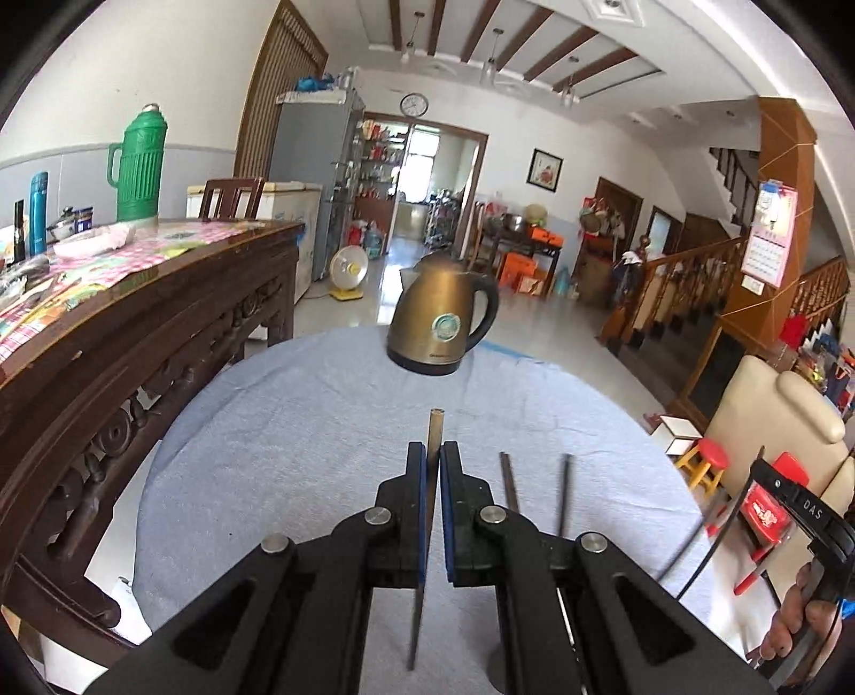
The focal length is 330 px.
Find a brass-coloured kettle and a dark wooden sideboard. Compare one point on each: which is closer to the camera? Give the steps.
Brass-coloured kettle: pixel (428, 339), depth ≈ 58.3 cm
Dark wooden sideboard: pixel (173, 334), depth ≈ 34.5 cm
Depths: 34.5 < 58.3
Closer: dark wooden sideboard
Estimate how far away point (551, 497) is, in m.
0.40
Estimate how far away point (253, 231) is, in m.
0.57
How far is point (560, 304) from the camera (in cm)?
403.7
